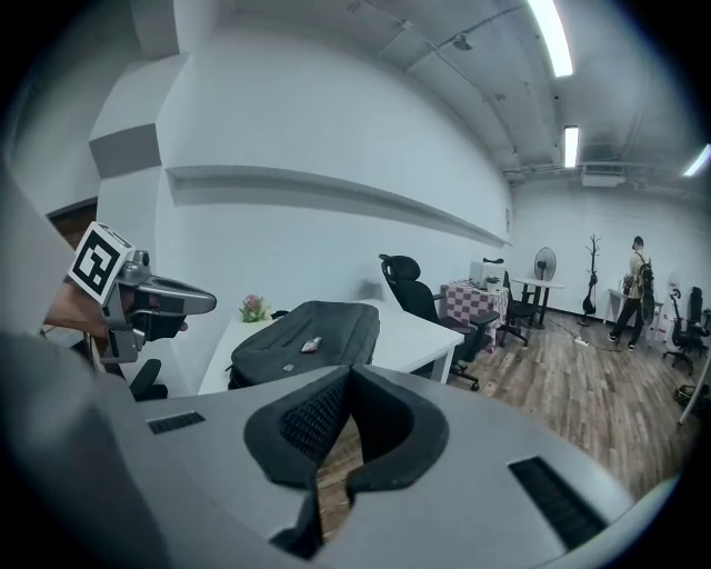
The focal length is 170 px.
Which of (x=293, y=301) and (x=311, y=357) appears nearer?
(x=311, y=357)

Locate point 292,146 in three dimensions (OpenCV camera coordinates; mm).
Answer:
(-326, -726, 727)

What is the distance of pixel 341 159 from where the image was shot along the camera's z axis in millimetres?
873

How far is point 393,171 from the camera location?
3.523ft

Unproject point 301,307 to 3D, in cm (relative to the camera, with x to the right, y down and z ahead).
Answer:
(-20.0, 9.9, 62.6)

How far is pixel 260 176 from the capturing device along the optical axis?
29.94 inches

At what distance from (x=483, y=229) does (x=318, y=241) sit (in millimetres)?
2379

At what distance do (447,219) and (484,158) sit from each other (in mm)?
1789

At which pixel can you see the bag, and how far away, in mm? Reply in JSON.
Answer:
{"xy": [311, 340], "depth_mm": 449}

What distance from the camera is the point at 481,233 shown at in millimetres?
2233

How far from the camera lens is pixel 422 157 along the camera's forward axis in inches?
47.88

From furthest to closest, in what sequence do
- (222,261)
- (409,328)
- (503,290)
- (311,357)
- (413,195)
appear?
1. (503,290)
2. (413,195)
3. (222,261)
4. (409,328)
5. (311,357)

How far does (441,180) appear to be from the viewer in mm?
1375

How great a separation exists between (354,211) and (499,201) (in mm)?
3179

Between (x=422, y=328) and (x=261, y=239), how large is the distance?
0.926m

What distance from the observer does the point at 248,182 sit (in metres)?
0.767

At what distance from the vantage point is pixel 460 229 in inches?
74.25

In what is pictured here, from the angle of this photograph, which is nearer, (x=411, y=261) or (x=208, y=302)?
(x=208, y=302)
